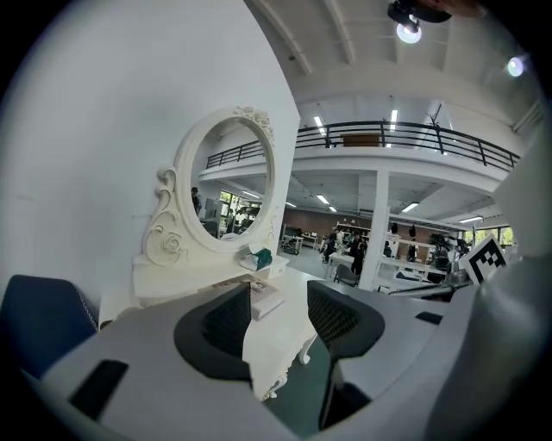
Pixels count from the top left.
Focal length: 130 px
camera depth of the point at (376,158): 2.0 m
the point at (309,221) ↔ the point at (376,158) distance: 4.0 m
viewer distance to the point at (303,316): 0.4 m
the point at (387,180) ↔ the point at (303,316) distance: 2.6 m
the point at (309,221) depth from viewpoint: 5.8 m
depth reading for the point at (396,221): 2.2 m
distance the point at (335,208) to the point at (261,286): 5.7 m
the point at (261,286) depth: 0.5 m
